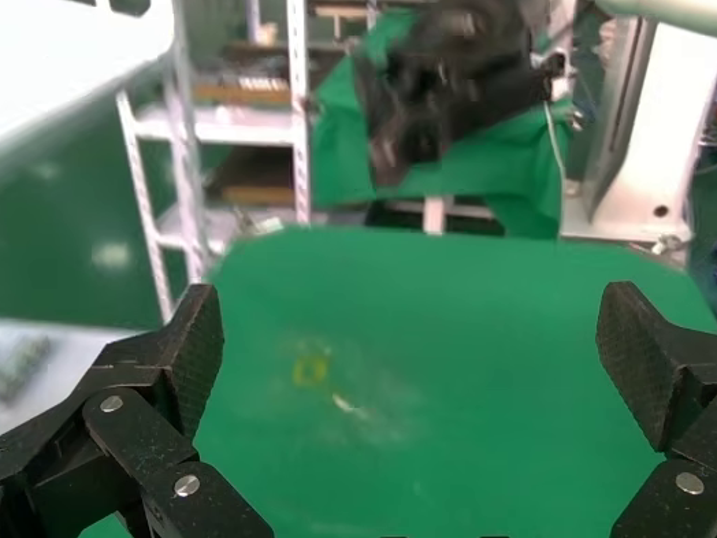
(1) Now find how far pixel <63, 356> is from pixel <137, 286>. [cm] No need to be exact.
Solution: About 140 centimeters apart.
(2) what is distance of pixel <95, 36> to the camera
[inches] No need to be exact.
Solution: Roughly 23 inches.
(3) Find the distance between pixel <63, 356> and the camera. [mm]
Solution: About 779 millimeters from the camera.
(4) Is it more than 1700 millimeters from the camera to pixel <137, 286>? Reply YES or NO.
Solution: YES
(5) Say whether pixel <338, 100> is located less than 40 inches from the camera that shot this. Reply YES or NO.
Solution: NO
